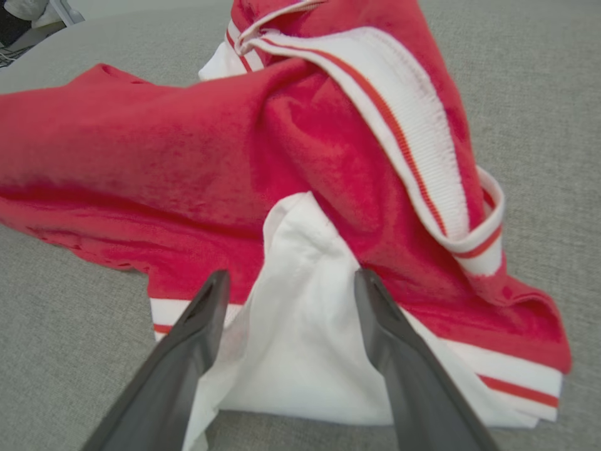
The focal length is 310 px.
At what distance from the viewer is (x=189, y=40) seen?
28.2 centimetres

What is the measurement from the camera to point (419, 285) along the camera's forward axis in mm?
110

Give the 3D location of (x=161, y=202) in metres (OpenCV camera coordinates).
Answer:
(-0.062, -0.010, 0.136)

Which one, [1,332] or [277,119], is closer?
[277,119]

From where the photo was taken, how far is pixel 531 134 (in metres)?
0.144

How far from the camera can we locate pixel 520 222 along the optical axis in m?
0.122

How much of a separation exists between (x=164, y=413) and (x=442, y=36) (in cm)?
24.1

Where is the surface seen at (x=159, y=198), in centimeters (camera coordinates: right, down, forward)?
(-6.2, -1.2, 13.5)

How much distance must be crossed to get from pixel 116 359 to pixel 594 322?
0.602 ft

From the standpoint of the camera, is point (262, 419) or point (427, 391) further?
point (262, 419)

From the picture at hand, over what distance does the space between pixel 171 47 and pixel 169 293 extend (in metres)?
0.246

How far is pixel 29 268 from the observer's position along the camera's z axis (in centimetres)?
17.0

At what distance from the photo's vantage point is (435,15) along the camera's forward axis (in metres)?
0.219

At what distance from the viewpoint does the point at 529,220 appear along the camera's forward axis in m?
0.122

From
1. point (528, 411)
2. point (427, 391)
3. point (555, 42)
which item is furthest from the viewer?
point (555, 42)

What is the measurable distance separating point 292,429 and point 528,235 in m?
0.113

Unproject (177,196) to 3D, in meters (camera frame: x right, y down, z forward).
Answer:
(-0.053, -0.012, 0.132)

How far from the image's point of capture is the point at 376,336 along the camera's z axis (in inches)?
3.14

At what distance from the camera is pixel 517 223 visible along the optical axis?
122 millimetres

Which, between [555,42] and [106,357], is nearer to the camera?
[106,357]

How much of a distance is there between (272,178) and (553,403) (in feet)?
0.388

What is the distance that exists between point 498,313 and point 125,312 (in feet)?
0.505

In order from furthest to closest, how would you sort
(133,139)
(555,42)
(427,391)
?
1. (555,42)
2. (133,139)
3. (427,391)
